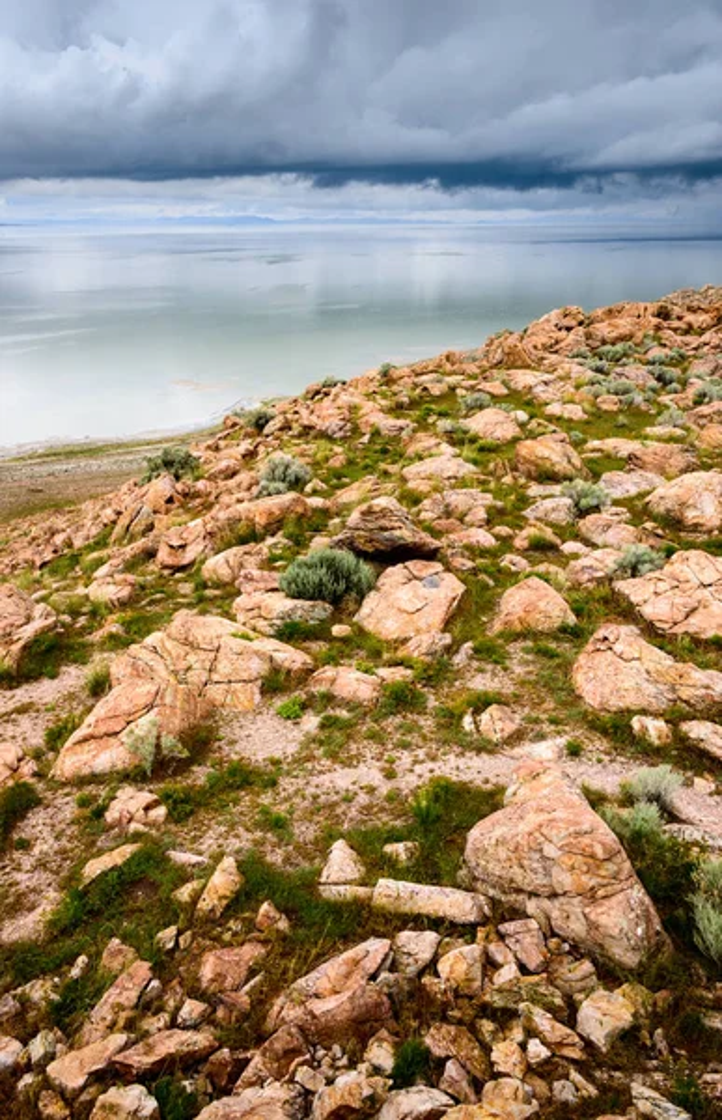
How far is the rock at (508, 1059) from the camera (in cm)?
483.6
